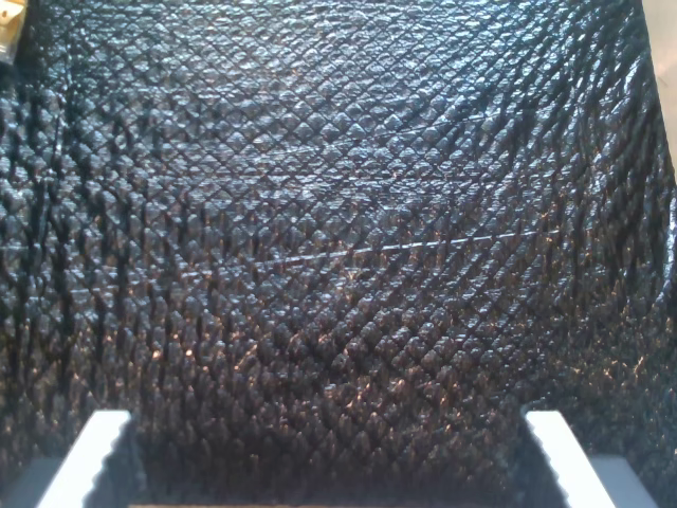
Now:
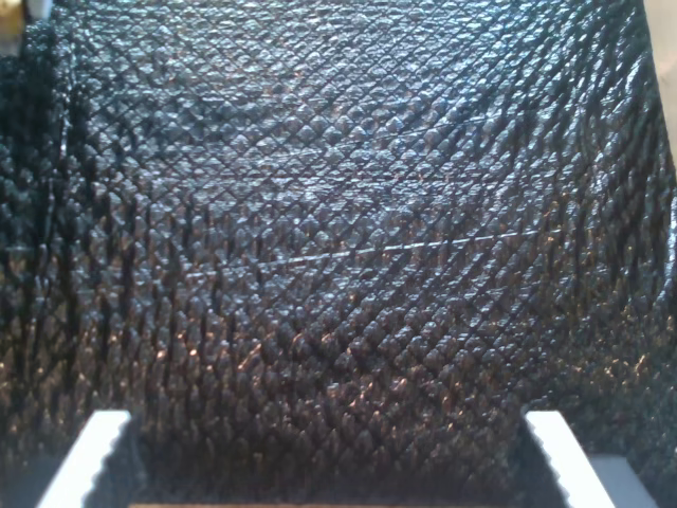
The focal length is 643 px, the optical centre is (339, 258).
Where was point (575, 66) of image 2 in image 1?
[574, 65]
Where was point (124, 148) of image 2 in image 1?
[119, 147]
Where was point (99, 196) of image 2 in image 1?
[94, 195]
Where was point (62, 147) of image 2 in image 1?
[58, 147]
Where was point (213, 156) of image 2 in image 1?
[209, 153]
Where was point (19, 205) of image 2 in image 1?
[13, 204]
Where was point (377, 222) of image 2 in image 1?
[374, 221]
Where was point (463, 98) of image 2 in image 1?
[462, 97]
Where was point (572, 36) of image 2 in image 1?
[571, 36]
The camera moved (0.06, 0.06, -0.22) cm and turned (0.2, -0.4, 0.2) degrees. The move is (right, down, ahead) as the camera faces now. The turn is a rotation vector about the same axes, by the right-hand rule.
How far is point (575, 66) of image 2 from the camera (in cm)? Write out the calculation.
Match in image 1: (574, 65)
Lens distortion: small
Without the rotation = (574, 65) rotated by (-0.2, 0.4, -0.2) degrees = (578, 66)
Shift in x = 578 - 575 = 3 px, too small to triangulate
Depth by eye ≈ 34.5 cm
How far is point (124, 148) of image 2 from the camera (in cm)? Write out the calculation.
Match in image 1: (119, 147)
Lens distortion: small
Without the rotation = (119, 147) rotated by (-0.2, 0.4, -0.2) degrees = (124, 150)
Shift in y = 150 - 148 = 2 px, too small to triangulate
Depth by eye ≈ 28.4 cm
